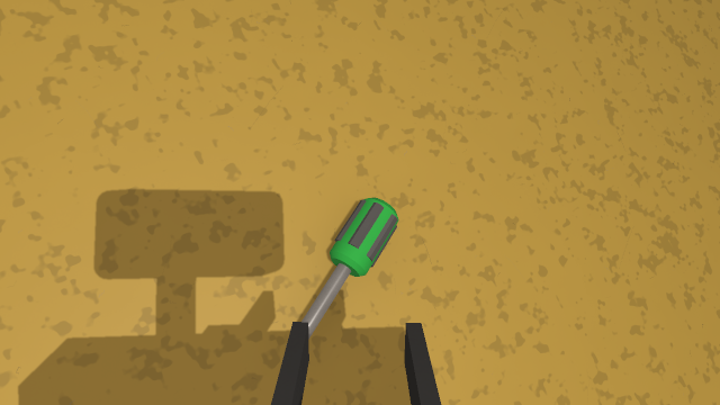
Operator: How far is the screwdriver seen at column 354, row 251 from me, looking through this camera?
Robot: 27.2 cm
Operator: quick q: the point at column 433, row 188 under 50 cm from the cam? Reply YES or NO.
Robot: YES
Operator: Estimate the distance that separates the screwdriver seen at column 354, row 251 and the point at column 289, row 131.
Robot: 9.1 cm
Operator: Is the point at column 677, row 176 out past 70 cm from the camera? Reply YES or NO.
Robot: NO
